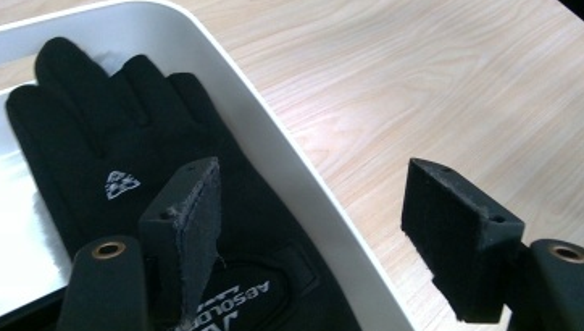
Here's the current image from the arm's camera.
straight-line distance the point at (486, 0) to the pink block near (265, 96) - Can't see any pink block
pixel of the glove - (141, 178)
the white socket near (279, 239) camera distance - Not in the image
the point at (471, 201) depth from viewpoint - 7.6 cm
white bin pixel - (263, 120)
